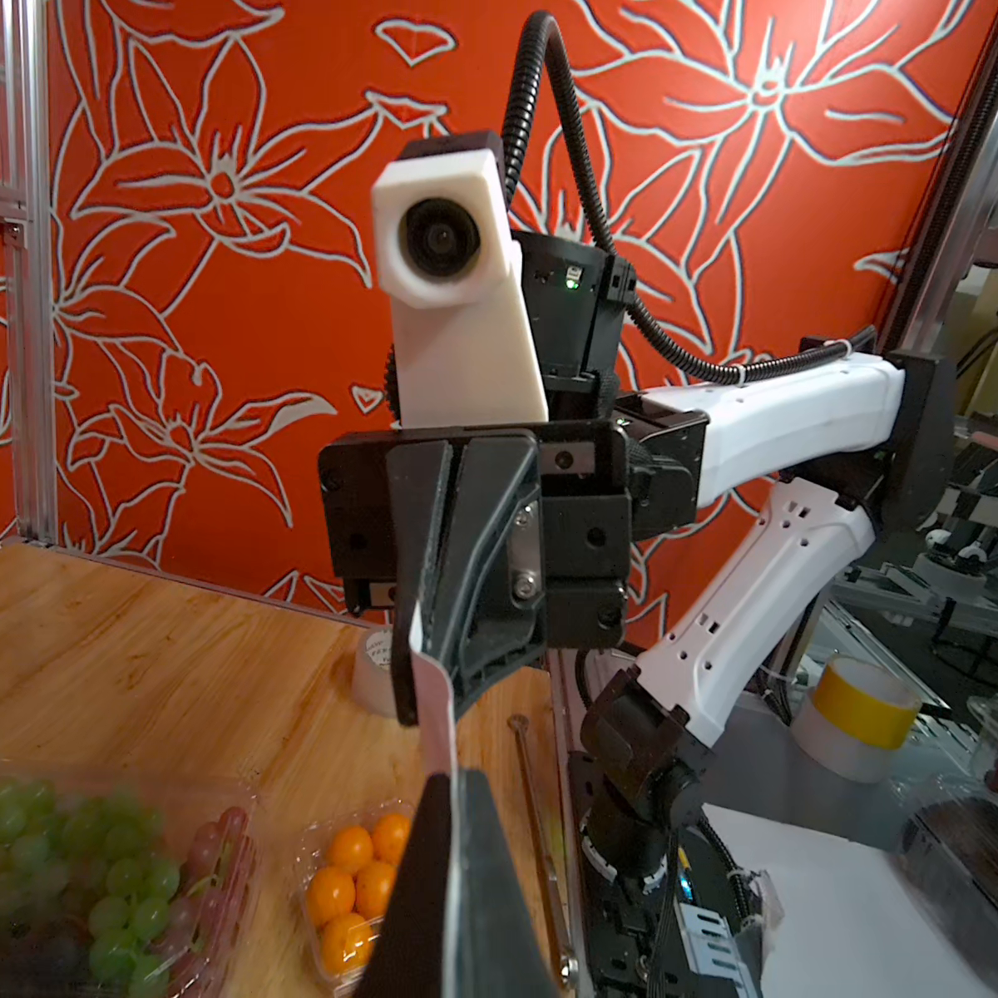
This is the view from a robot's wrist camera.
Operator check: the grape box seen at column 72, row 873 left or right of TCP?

left

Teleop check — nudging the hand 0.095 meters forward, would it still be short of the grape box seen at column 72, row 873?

yes

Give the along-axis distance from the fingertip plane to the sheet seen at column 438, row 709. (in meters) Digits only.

0.017

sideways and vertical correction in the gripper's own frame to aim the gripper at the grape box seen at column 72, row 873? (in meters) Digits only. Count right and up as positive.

(-0.206, -0.231)

